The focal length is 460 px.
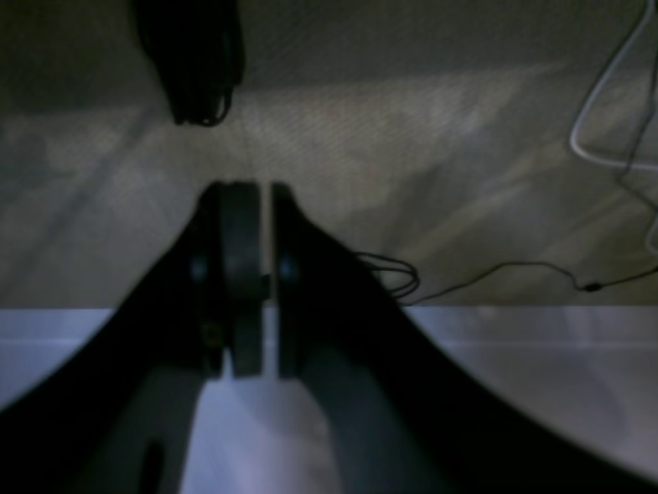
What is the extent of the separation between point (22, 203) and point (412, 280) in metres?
0.810

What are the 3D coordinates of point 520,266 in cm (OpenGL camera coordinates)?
(38.6, -4.0, -101.3)

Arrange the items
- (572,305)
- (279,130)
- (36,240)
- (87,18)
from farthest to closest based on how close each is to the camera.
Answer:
(572,305) > (36,240) > (279,130) > (87,18)

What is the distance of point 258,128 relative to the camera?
27.16 inches

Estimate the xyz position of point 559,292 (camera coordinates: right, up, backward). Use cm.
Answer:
(50.1, -10.1, -109.9)

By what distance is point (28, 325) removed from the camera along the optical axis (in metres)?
1.141

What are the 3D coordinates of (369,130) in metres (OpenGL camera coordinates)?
(0.057, 0.174, -0.707)

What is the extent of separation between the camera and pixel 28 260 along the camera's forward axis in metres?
0.934

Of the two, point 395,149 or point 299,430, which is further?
point 299,430

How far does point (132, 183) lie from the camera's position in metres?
0.768

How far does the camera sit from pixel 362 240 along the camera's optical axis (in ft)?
3.025

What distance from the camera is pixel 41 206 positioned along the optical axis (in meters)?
0.804

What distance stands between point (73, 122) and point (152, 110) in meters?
0.131

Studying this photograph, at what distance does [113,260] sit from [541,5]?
0.860 m

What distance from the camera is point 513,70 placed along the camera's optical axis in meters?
0.644

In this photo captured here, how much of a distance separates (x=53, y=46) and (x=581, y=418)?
3.931 ft

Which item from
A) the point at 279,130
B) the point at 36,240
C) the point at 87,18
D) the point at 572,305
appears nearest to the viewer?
the point at 87,18

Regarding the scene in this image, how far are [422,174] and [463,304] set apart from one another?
454mm

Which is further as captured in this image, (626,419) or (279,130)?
(626,419)

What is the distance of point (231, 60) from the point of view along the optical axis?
559 mm

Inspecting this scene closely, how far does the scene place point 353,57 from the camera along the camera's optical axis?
23.95 inches

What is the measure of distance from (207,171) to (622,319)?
1010mm
